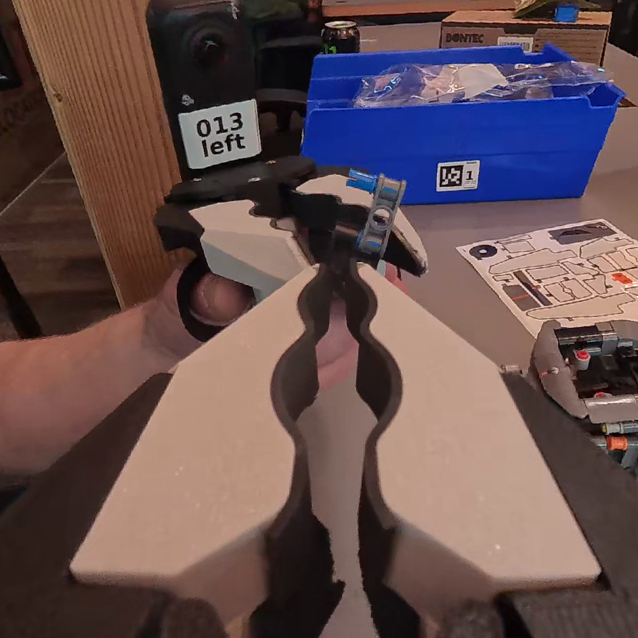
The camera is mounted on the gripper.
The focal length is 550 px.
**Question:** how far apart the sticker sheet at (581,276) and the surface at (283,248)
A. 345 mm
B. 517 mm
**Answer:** A. 345 mm

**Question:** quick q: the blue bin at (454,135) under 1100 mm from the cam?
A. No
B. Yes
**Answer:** B. Yes

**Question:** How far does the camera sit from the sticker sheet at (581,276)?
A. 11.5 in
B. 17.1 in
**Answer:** B. 17.1 in

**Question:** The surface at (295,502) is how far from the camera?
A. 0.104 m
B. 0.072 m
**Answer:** B. 0.072 m

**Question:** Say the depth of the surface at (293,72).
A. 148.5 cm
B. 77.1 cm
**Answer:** A. 148.5 cm

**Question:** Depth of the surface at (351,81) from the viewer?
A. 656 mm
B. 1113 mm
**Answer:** A. 656 mm

